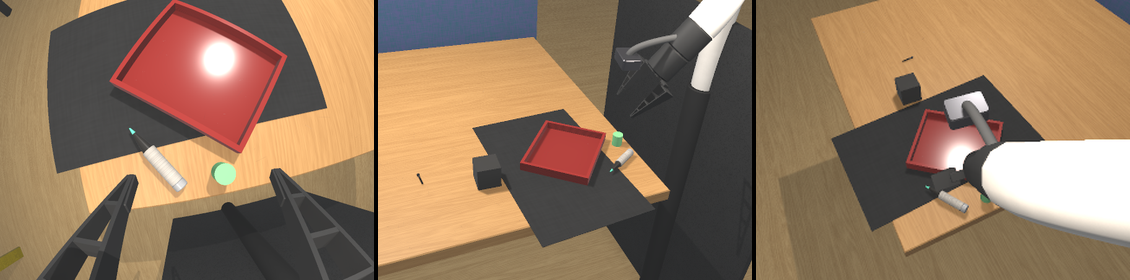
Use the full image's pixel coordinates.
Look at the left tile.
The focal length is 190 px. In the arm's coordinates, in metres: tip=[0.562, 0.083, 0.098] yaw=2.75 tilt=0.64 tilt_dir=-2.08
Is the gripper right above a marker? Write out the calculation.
Marker: pixel (160, 163)
Spot straight below the gripper: (194, 163)
Gap right in the image ≈ -0.039 m
Gap up in the image ≈ 0.003 m
Image right, in the arm's axes = (cos(yaw), sin(yaw)) = (cos(2.75), sin(2.75)) = (-0.924, 0.382)
Image up, in the arm's axes = (-sin(yaw), cos(yaw)) = (-0.382, -0.924)
Move = gap right × image right + gap up × image up = -0.039 × (-0.924, 0.382) + 0.003 × (-0.382, -0.924) = (0.035, -0.018) m
Goal = tip + move = (0.562, 0.083) + (0.035, -0.018) = (0.597, 0.065) m
Length of the move = √(0.035² + (-0.018)²) = 0.039 m
Lined up (within 0.02 m)? 0.039 ≥ 0.02, so no
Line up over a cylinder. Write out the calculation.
Cylinder: pixel (223, 173)
Spot straight below the gripper: (194, 163)
Gap right in the image ≈ 0.032 m
Gap up in the image ≈ -0.011 m
Image right, in the arm's axes = (cos(yaw), sin(yaw)) = (cos(2.75), sin(2.75)) = (-0.924, 0.382)
Image up, in the arm's axes = (-sin(yaw), cos(yaw)) = (-0.382, -0.924)
Move = gap right × image right + gap up × image up = 0.032 × (-0.924, 0.382) + (-0.011) × (-0.382, -0.924) = (-0.025, 0.022) m
Goal = tip + move = (0.562, 0.083) + (-0.025, 0.022) = (0.537, 0.105) m
Length of the move = √((-0.025)² + 0.022²) = 0.033 m
Lined up to begin with (within 0.02 m)? 0.033 ≥ 0.02, so no
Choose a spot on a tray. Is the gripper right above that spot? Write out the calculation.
Tray: pixel (202, 72)
Spot straight below the gripper: (194, 163)
Gap right in the image ≈ 0.016 m
Gap up in the image ≈ 0.117 m
Image right, in the arm's axes = (cos(yaw), sin(yaw)) = (cos(2.75), sin(2.75)) = (-0.924, 0.382)
Image up, in the arm's axes = (-sin(yaw), cos(yaw)) = (-0.382, -0.924)
Move = gap right × image right + gap up × image up = 0.016 × (-0.924, 0.382) + 0.117 × (-0.382, -0.924) = (-0.059, -0.102) m
Goal = tip + move = (0.562, 0.083) + (-0.059, -0.102) = (0.503, -0.019) m
Length of the move = √((-0.059)² + (-0.102)²) = 0.118 m
Lined up (within 0.02 m)? 0.118 ≥ 0.02, so no
